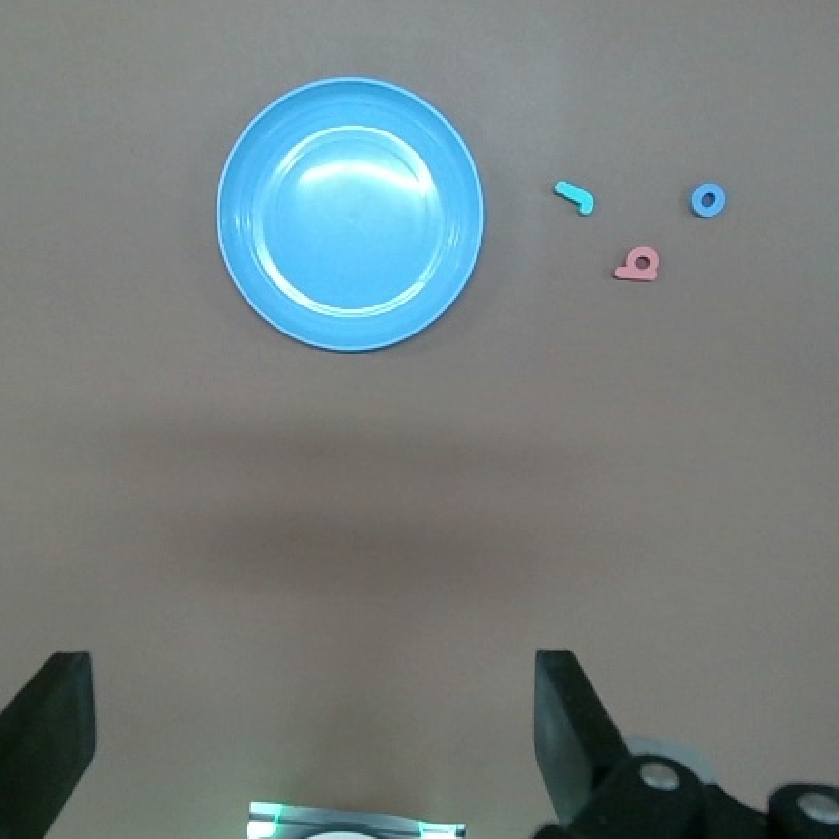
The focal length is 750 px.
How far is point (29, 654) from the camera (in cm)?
64.2
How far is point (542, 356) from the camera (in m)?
0.593
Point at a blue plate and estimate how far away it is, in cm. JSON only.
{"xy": [350, 190], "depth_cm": 56.6}
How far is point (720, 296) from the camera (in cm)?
58.3
